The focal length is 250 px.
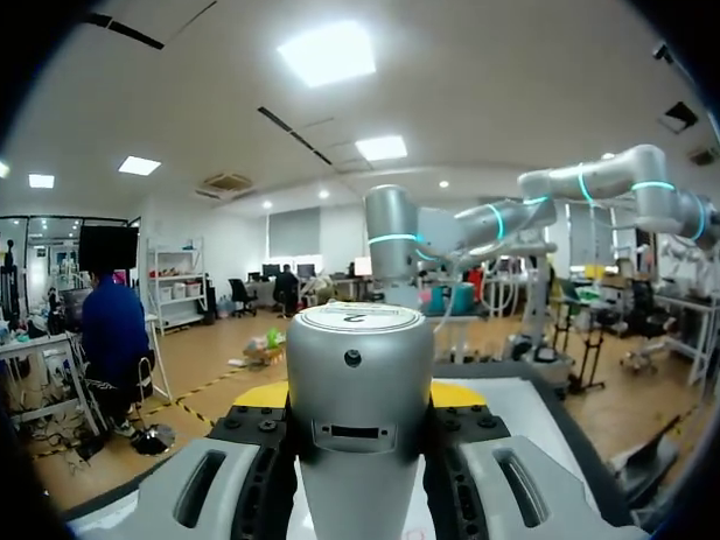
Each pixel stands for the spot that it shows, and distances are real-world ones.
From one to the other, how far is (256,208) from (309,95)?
3.739m

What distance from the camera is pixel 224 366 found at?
229.9 centimetres

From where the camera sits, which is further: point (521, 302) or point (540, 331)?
point (521, 302)

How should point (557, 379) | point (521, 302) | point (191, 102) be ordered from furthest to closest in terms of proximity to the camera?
point (521, 302)
point (191, 102)
point (557, 379)

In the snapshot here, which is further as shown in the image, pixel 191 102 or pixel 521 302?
pixel 521 302

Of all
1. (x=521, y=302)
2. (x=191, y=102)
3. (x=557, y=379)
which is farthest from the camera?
(x=521, y=302)

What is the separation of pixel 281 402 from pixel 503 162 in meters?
4.207

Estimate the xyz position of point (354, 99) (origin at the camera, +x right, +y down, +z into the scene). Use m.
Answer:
(-0.063, -1.641, 1.968)

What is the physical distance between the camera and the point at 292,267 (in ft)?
18.065

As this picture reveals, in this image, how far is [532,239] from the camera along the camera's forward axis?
1.606 metres

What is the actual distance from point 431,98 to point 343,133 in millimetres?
1154

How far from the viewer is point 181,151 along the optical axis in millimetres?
2292

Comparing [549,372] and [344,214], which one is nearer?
[549,372]

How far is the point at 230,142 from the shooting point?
2.463 m

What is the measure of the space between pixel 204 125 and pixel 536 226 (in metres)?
2.950

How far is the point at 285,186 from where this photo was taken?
14.045 ft

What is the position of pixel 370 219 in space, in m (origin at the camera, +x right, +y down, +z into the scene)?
(0.021, -0.103, 0.498)

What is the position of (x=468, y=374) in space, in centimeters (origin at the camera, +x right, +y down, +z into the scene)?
(29.0, 27.9, 57.3)

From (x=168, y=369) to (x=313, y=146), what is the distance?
3.264 metres

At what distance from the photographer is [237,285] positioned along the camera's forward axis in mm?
4949

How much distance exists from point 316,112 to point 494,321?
13.644ft

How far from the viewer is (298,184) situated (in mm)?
4223

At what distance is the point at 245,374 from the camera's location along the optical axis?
7.093ft
